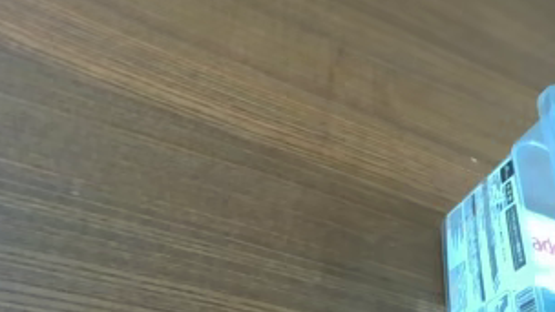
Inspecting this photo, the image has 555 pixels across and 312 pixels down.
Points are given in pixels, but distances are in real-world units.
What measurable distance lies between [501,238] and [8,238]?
7.56 inches

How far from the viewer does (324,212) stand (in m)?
0.29

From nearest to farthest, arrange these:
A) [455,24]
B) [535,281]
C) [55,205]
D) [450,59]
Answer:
[535,281], [55,205], [450,59], [455,24]

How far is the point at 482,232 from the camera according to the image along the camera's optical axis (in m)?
0.26

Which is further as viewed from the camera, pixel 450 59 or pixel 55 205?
pixel 450 59

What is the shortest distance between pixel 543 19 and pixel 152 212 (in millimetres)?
440

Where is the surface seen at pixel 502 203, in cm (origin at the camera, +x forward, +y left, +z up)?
(25.1, -9.9, -2.1)

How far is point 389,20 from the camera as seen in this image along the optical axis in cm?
41.6

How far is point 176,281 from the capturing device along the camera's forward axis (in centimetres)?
23.7

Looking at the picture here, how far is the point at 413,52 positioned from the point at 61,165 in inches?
9.91

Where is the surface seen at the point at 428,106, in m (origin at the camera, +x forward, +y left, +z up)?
(0.374, -0.097, 0.032)

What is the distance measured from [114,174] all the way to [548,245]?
0.583 ft

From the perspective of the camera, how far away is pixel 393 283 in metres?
0.28

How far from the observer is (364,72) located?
36.7cm

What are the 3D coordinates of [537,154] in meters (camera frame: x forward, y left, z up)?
(0.241, -0.111, 0.001)

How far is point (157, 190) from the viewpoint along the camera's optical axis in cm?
25.9

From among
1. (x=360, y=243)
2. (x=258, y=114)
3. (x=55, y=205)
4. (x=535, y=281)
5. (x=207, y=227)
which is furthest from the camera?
(x=258, y=114)

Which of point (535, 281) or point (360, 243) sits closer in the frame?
point (535, 281)

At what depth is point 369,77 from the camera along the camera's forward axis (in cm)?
36.8

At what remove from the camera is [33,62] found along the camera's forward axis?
0.894 ft

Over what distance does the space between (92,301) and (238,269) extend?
5.9 cm

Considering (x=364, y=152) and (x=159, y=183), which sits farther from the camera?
(x=364, y=152)

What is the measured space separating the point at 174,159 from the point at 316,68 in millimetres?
118
